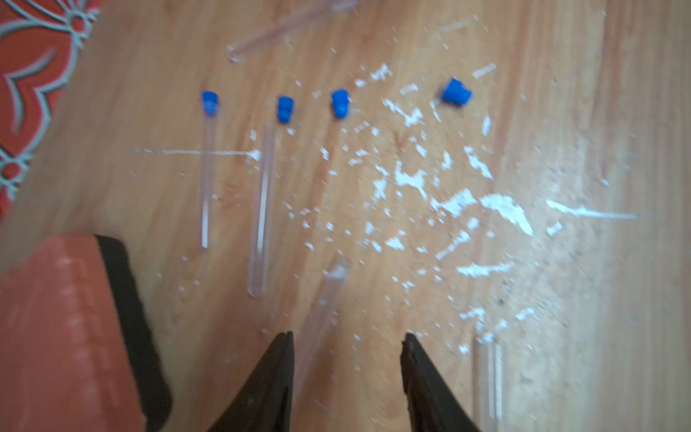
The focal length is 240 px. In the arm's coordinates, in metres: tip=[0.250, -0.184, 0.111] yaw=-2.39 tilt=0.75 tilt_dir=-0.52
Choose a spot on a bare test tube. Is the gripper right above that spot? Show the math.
Bare test tube: pixel (321, 299)
Going straight down, the gripper lands at: (384, 310)
Offset right in the image ≈ -0.050 m
Offset up in the image ≈ 0.006 m
Image right, in the arm's axes = (cos(yaw), sin(yaw)) = (cos(-2.39), sin(-2.39)) = (-0.731, -0.683)
Image up, in the arm's axes = (-sin(yaw), cos(yaw)) = (0.683, -0.731)
Move = offset right × image right + offset up × image up = -0.050 × (-0.731, -0.683) + 0.006 × (0.683, -0.731) = (0.041, 0.030) m
Goal = tip + move = (0.250, -0.184) + (0.041, 0.030) = (0.291, -0.154) m
Distance to move = √(0.041² + 0.030²) = 0.051 m
Lined up (within 0.02 m)? 0.051 ≥ 0.02, so no
